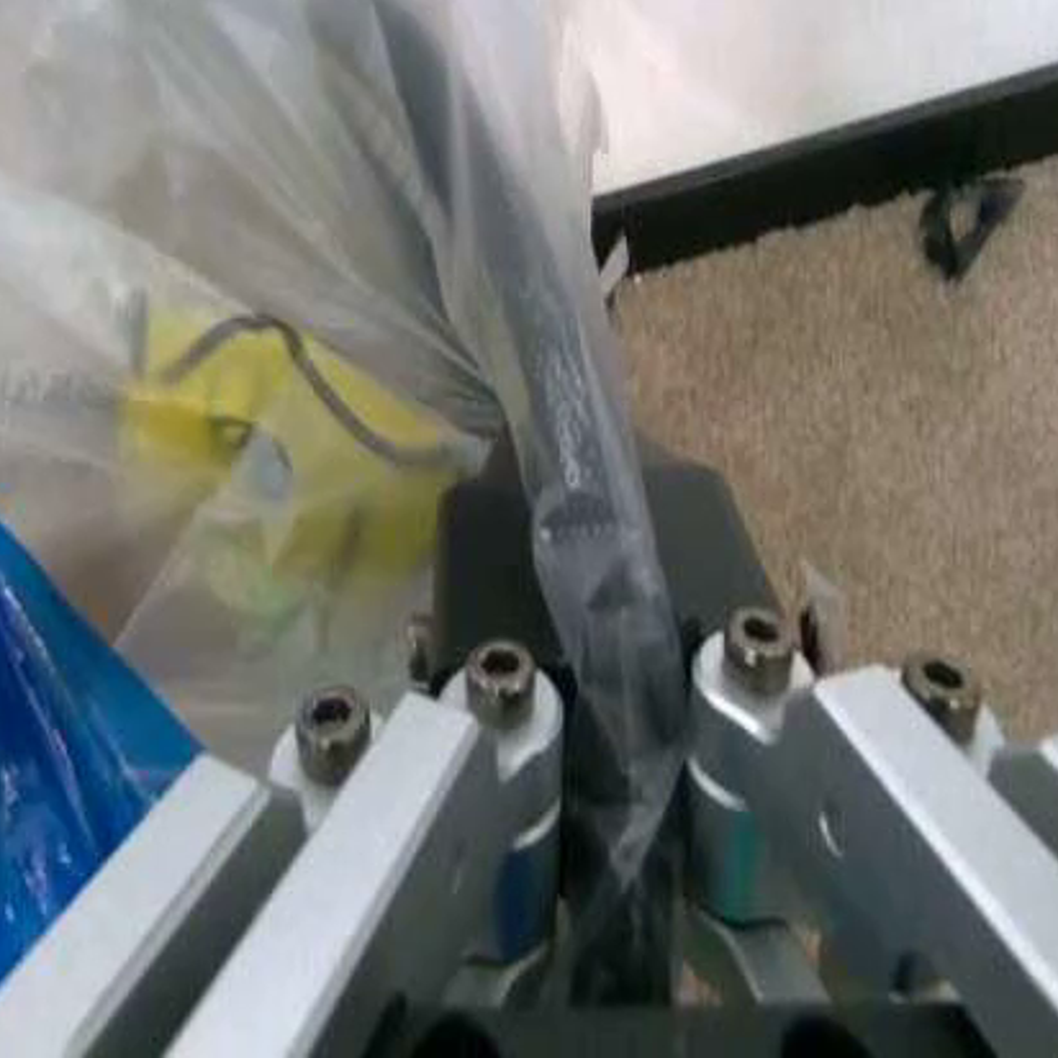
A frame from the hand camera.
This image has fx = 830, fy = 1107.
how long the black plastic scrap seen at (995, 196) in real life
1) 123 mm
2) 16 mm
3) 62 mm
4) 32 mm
3) 62 mm
